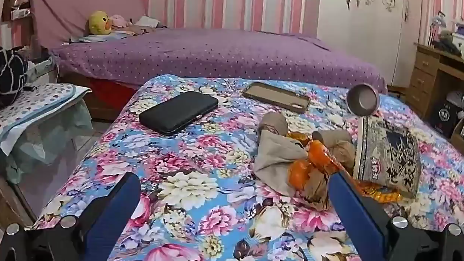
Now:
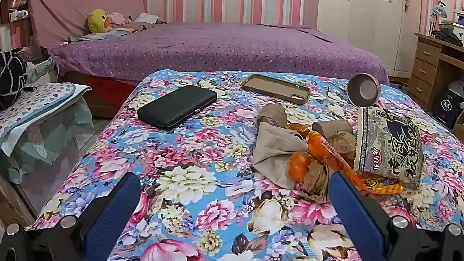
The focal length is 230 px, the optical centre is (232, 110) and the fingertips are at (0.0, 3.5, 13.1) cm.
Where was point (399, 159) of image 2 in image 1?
[397, 168]
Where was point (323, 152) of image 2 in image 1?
[324, 161]
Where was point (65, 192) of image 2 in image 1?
[66, 195]
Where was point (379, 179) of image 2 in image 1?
[378, 188]
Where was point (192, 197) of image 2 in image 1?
[194, 202]
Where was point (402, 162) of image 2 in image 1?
[401, 171]
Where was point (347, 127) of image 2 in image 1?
[347, 136]
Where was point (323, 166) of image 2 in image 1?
[324, 174]
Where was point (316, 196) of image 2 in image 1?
[316, 204]
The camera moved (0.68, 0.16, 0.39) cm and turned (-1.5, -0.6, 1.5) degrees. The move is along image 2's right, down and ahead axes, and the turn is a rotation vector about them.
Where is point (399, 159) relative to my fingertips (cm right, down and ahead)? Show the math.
Match in image 1: (397, 168)
Lens distortion: too large to triangulate
Depth by eye ≈ 22.3 cm
Right of the camera ≈ 20.4 cm
Down from the camera ≈ 6.0 cm
Offset = (right, down, depth) - fingertips = (20.4, 6.0, 22.3) - (0.0, 3.5, 13.1) = (20.4, 2.5, 9.2) cm
Would closing now pinch that exact spot? no
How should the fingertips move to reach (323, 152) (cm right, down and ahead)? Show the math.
Match in image 1: (324, 161)
Lens distortion: small
Corrected for the turn = (324, 161) rotated by (1.5, 0.6, -1.5) degrees = (328, 152)
Disparity in x = 328 - 323 = 5 px, too small to triangulate
Depth by eye ≈ 22.8 cm
Right of the camera ≈ 9.7 cm
Down from the camera ≈ 4.5 cm
Offset = (right, down, depth) - fingertips = (9.7, 4.5, 22.8) - (0.0, 3.5, 13.1) = (9.7, 1.0, 9.7) cm
Would closing now pinch that exact spot? no
